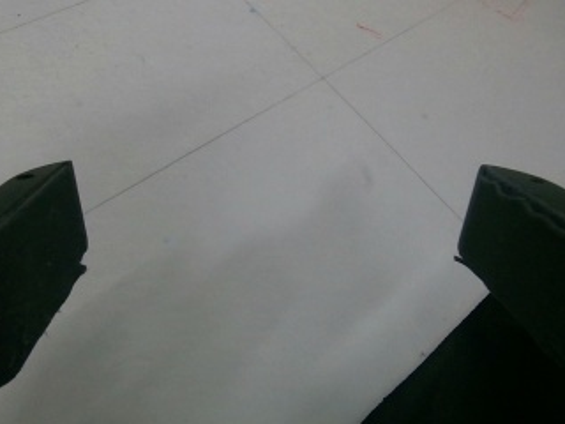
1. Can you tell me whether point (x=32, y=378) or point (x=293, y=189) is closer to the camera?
point (x=32, y=378)
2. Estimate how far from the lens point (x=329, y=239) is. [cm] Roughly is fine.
14 cm
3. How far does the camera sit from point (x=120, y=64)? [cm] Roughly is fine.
16 cm
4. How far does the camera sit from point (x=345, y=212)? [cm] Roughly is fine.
15 cm
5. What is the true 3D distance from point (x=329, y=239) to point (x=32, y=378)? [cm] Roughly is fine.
10 cm
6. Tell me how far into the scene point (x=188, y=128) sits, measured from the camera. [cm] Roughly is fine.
15 cm
